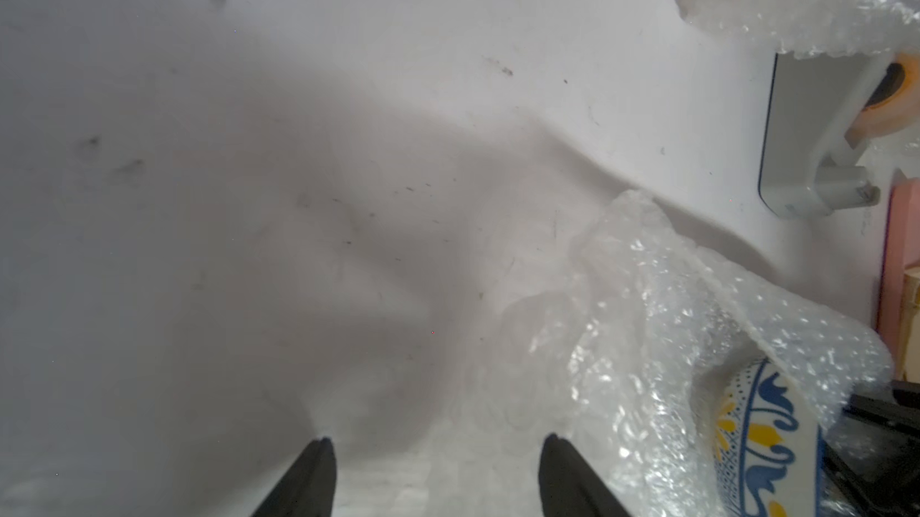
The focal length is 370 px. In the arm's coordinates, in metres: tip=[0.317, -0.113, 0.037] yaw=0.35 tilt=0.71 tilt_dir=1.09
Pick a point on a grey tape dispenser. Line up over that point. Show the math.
Grey tape dispenser: at (805, 121)
Going straight down, the gripper lands at: (397, 419)
Gap right in the image ≈ 0.255 m
Gap up in the image ≈ 0.118 m
Image right, in the arm's axes = (cos(yaw), sin(yaw)) = (cos(0.35), sin(0.35)) = (0.939, 0.343)
Image up, in the arm's axes = (-sin(yaw), cos(yaw)) = (-0.343, 0.939)
Move = gap right * image right + gap up * image up = 0.255 * (0.939, 0.343) + 0.118 * (-0.343, 0.939) = (0.199, 0.198) m
Target = tip + move = (0.317, -0.113) + (0.199, 0.198) = (0.516, 0.085) m
Distance to move = sqrt(0.199^2 + 0.198^2) = 0.281 m
Lined up already (within 0.02 m)? 0.281 >= 0.02, so no
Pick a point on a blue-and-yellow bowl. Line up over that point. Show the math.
Blue-and-yellow bowl: at (760, 467)
Going straight down, the gripper lands at: (397, 419)
Gap right in the image ≈ 0.157 m
Gap up in the image ≈ -0.042 m
Image right, in the arm's axes = (cos(yaw), sin(yaw)) = (cos(0.35), sin(0.35)) = (0.939, 0.343)
Image up, in the arm's axes = (-sin(yaw), cos(yaw)) = (-0.343, 0.939)
Move = gap right * image right + gap up * image up = 0.157 * (0.939, 0.343) + (-0.042) * (-0.343, 0.939) = (0.162, 0.014) m
Target = tip + move = (0.317, -0.113) + (0.162, 0.014) = (0.479, -0.099) m
Distance to move = sqrt(0.162^2 + 0.014^2) = 0.163 m
Lined up already (within 0.02 m)? 0.163 >= 0.02, so no
